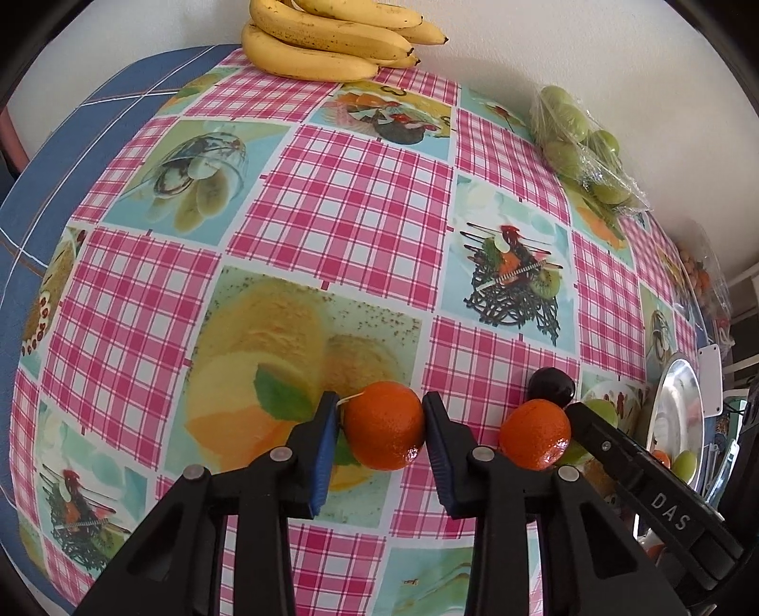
Could you tell me whether the tangerine would fit into a gap 2cm wide?
Answer: No.
What is the distance between the camera and the tangerine? A rough figure will do.
Answer: 10cm.
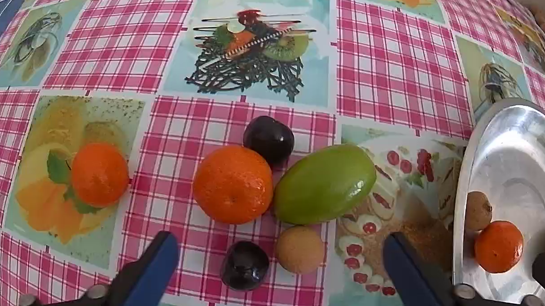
Could you tell me whether the small brown fruit at [299, 249] would fit into a gap 1.2cm wide?
Answer: No.
What is the distance between the camera and the mandarin? A rough figure will do.
Answer: 13cm.
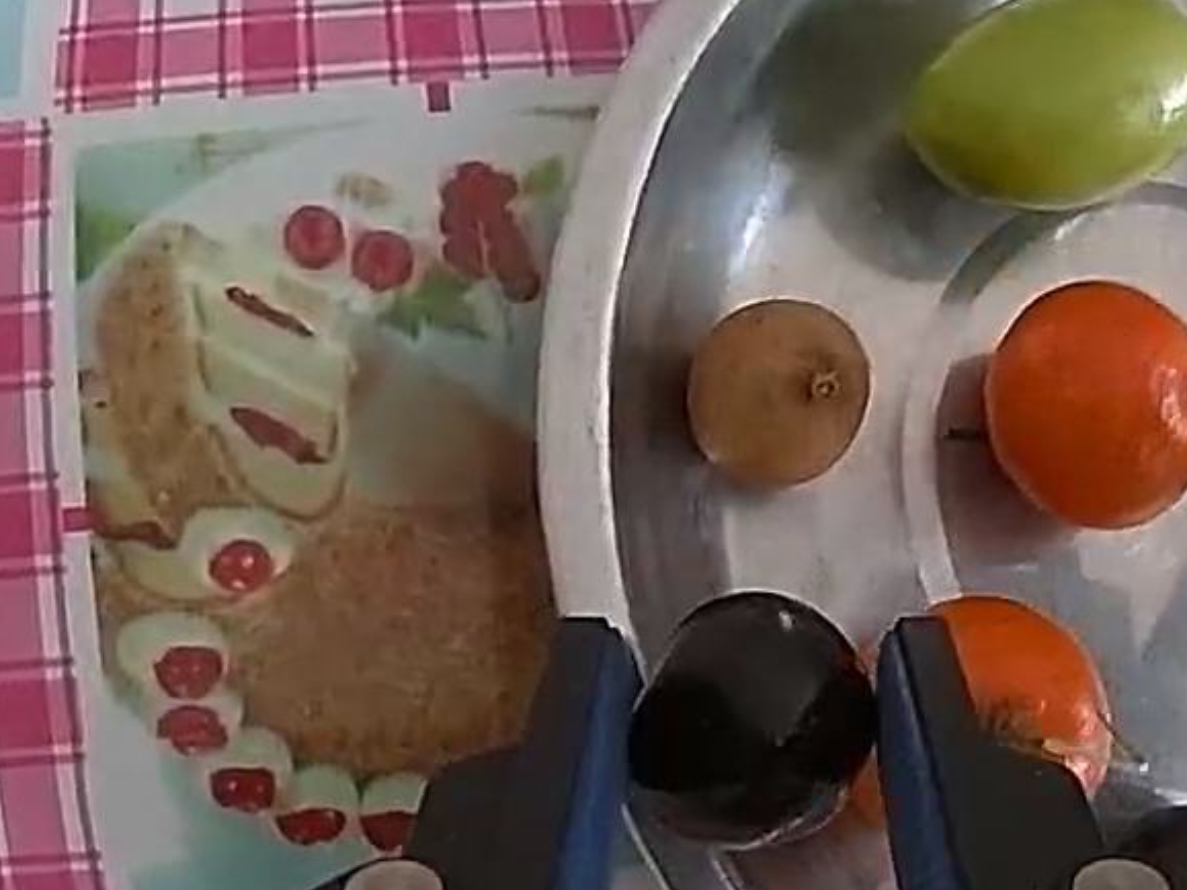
Could you tell me whether the dark plum would fit into a gap 5cm wide?
Answer: Yes.
What is the distance between the camera and the metal plate? A rough figure will do.
Answer: 17cm.
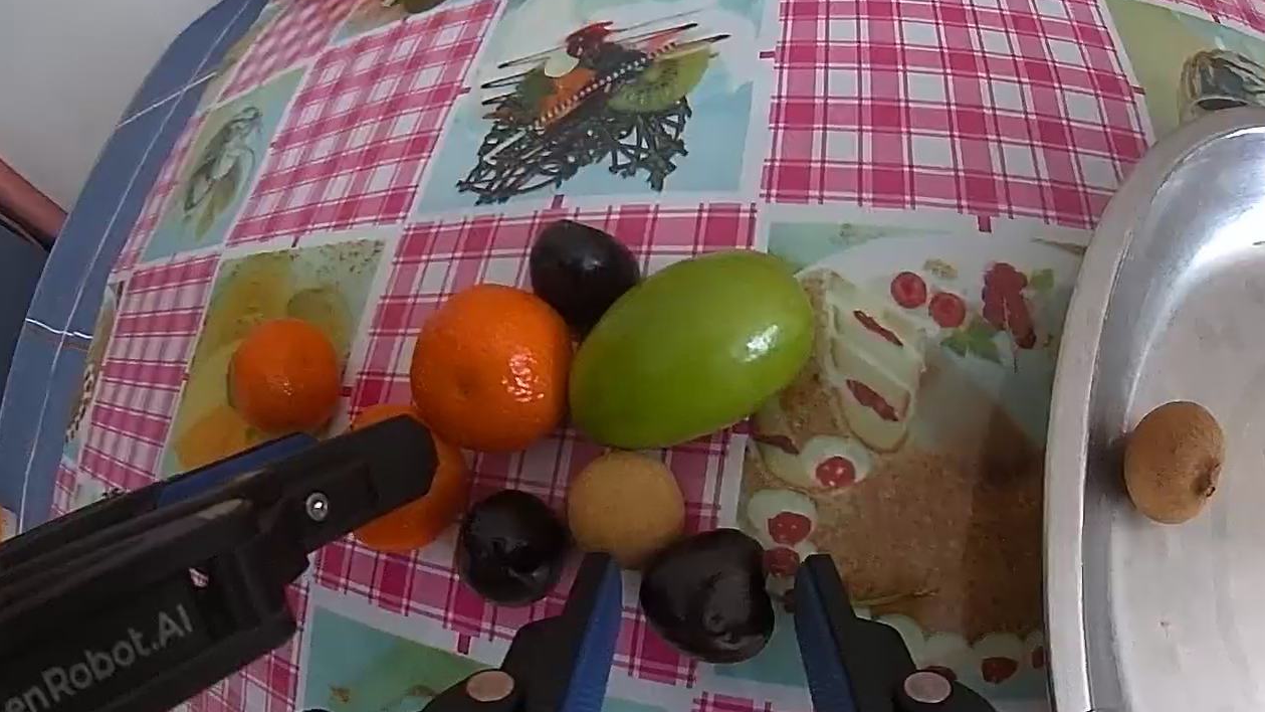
What is the distance between the camera and the dark plum? A rough figure will do.
Answer: 12cm.
